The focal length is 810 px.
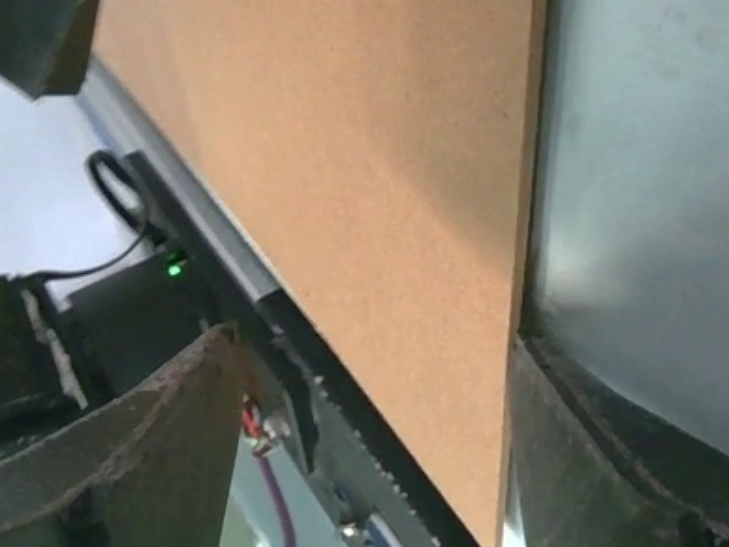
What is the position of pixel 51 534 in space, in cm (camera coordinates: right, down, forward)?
(-2.5, 2.1, 6.6)

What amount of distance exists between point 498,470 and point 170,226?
26.2cm

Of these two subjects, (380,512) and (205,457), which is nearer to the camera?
(205,457)

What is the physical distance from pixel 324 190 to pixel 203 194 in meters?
0.17

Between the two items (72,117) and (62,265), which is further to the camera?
(62,265)

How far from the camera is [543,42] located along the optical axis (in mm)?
110

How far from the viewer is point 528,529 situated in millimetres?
131

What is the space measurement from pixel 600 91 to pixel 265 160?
0.15m

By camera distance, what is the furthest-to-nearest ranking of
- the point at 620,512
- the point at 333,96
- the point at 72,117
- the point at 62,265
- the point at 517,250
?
1. the point at 62,265
2. the point at 72,117
3. the point at 333,96
4. the point at 517,250
5. the point at 620,512

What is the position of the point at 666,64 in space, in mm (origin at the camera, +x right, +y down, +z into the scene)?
(35, -24, 93)

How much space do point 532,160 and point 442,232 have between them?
0.04 metres

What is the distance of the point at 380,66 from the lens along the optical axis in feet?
0.50

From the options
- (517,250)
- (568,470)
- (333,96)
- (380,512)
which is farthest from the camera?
(380,512)

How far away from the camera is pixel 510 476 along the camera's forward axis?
0.620 ft

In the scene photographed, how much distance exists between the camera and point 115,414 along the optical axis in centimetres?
10.2

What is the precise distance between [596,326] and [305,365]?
0.668 feet

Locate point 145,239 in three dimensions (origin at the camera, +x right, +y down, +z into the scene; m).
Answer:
(-0.120, -0.019, 0.447)

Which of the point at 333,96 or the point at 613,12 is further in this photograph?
the point at 333,96

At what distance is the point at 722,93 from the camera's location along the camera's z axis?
8.8 cm

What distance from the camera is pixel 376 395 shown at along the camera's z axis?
0.818 feet

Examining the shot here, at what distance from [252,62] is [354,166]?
54mm

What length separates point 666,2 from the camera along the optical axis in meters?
0.09

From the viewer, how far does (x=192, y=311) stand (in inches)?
14.90
